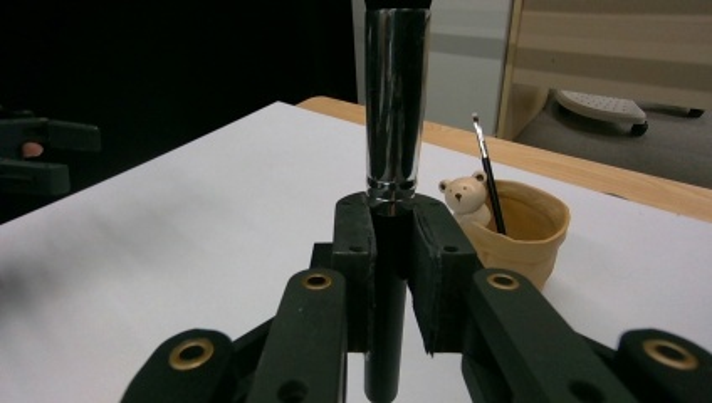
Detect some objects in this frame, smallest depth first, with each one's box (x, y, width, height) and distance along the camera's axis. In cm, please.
1. tan bear cup: [460, 180, 111, 110]; 28.0 cm
2. thin black brush: [472, 113, 33, 122]; 28.1 cm

